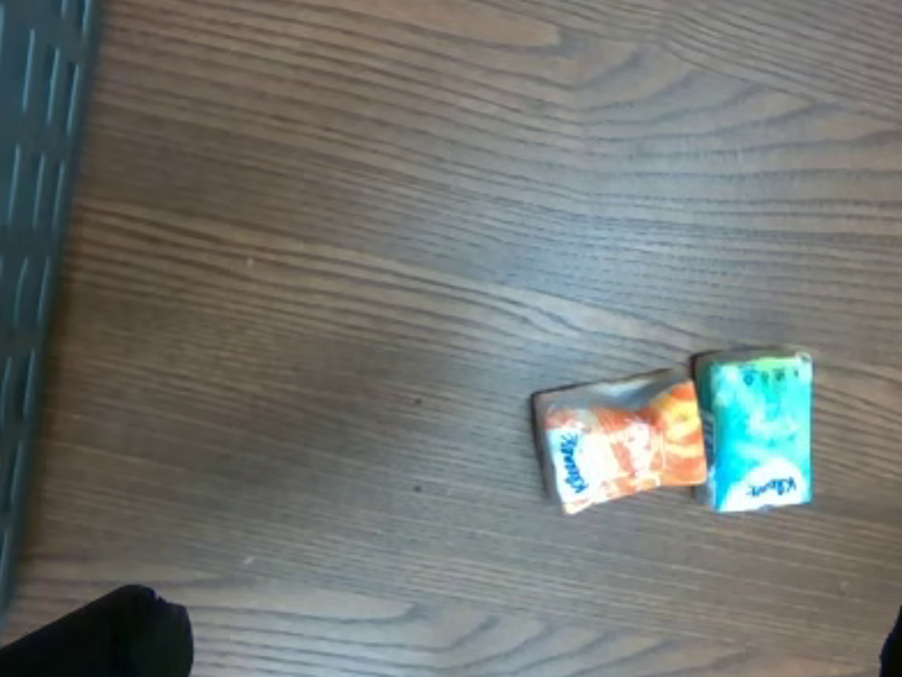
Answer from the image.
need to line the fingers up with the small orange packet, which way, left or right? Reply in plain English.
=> With the gripper as reference, the small orange packet sits to the right.
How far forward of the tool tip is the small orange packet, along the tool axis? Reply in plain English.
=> The fingertips would draw even with the small orange packet after a forward move of 9 inches.
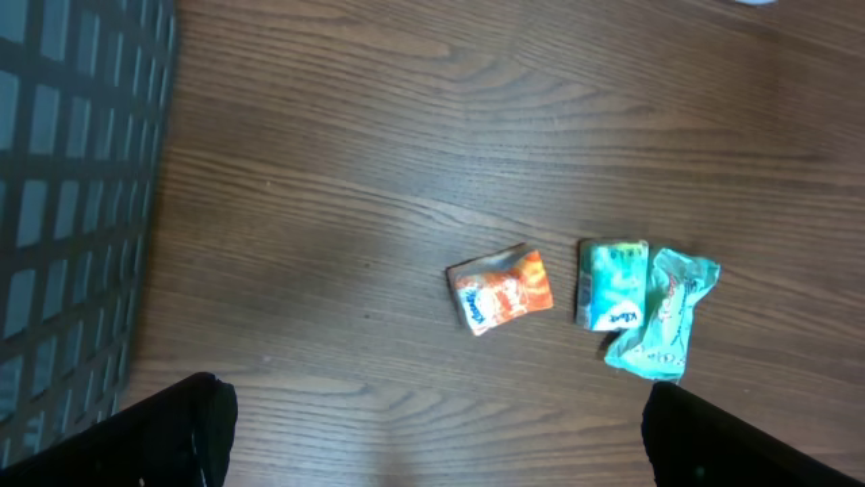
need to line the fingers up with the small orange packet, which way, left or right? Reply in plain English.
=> With the gripper as reference, the small orange packet sits to the right.
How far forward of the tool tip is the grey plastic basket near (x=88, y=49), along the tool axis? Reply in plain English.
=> The fingertips would draw even with the grey plastic basket after a forward move of 5 inches.
